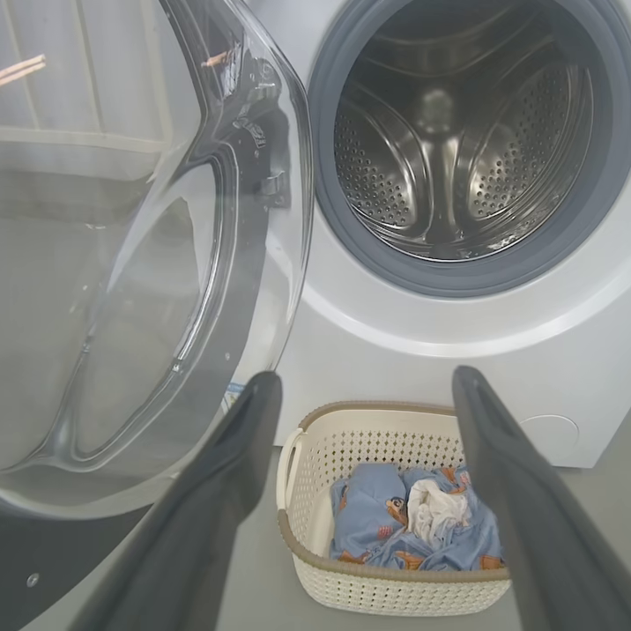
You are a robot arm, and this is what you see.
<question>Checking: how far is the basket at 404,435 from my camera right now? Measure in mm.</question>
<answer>588 mm</answer>
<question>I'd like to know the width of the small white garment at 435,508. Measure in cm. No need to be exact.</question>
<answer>6 cm</answer>
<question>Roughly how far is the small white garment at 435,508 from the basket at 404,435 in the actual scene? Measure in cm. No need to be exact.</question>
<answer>11 cm</answer>
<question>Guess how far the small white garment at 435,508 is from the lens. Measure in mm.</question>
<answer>494 mm</answer>
